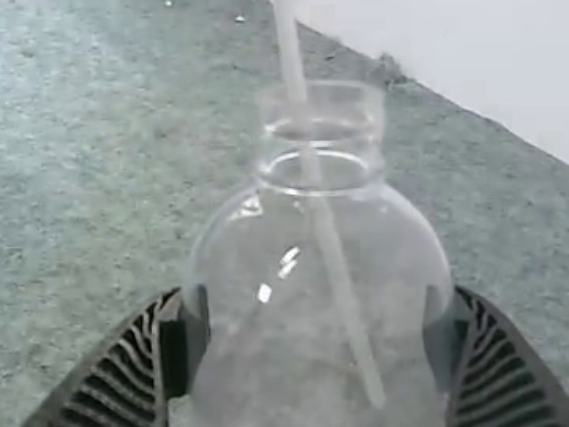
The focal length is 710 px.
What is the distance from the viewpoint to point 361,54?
0.555 meters

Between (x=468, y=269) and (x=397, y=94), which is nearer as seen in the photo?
(x=468, y=269)

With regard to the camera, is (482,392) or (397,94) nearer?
(482,392)

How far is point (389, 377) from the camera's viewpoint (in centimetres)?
12.2

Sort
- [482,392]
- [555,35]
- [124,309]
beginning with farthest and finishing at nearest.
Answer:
[555,35] → [124,309] → [482,392]

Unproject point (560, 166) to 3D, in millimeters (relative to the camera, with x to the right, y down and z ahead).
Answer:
(177, -30, 444)

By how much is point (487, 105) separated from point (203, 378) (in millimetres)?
421

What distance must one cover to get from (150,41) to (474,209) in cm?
25.4

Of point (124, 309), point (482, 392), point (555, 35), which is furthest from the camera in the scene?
point (555, 35)

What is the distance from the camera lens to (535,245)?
377 mm

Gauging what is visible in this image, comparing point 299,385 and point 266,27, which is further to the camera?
point 266,27

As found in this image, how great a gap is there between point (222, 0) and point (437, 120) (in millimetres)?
212

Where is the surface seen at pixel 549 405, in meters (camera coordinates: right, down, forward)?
(0.035, 0.025, 0.093)

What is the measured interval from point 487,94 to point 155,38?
239 millimetres

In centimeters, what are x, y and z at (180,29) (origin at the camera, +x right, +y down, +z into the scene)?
(-7.5, -13.4, 51.8)

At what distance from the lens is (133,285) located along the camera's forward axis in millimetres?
326

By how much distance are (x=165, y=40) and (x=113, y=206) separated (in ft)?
0.598

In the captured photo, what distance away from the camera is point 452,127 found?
0.466m

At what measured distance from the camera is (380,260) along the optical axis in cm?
11.9

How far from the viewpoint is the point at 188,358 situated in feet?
0.404

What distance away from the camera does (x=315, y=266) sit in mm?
117

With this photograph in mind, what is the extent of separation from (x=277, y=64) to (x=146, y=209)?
177mm

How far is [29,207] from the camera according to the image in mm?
361
